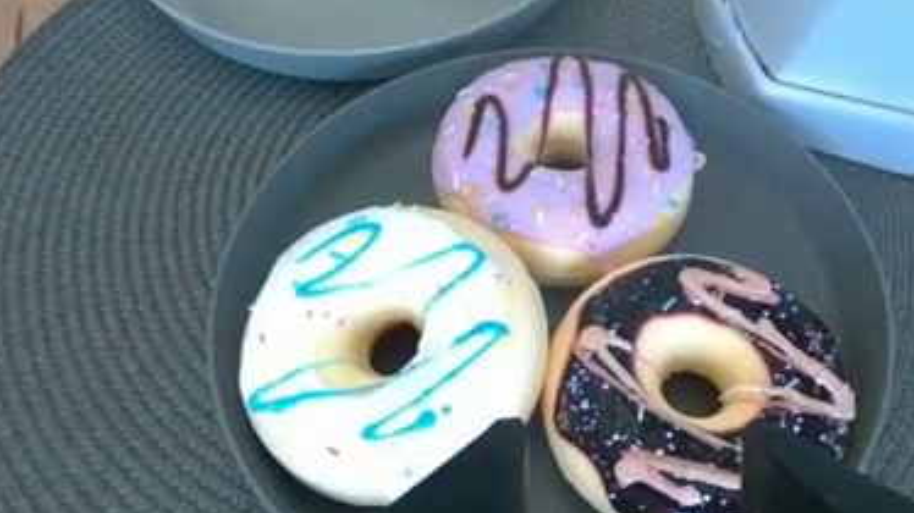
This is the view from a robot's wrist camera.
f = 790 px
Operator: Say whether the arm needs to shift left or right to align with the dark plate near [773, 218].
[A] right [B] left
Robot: A
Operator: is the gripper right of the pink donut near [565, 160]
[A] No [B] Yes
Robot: B
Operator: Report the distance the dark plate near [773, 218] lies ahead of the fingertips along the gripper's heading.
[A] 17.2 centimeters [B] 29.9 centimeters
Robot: A
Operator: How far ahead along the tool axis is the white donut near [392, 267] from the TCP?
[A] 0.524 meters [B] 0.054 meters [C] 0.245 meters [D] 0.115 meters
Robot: D
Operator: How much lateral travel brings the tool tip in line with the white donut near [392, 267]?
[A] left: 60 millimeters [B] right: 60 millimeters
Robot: A
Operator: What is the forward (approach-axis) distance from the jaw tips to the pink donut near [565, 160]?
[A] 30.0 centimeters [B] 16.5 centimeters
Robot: B
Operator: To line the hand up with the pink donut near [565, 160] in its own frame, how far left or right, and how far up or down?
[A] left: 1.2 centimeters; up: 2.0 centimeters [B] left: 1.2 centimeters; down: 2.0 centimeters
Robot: A
